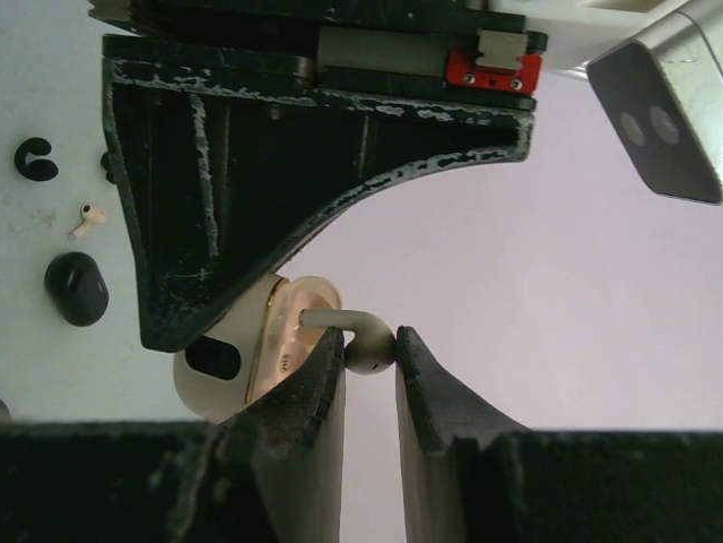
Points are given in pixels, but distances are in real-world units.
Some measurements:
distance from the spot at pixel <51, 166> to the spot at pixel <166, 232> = 23 cm
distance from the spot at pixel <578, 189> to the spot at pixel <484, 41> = 81 cm
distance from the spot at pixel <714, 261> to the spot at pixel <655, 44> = 88 cm
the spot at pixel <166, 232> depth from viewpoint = 13 cm
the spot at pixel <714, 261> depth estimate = 80 cm
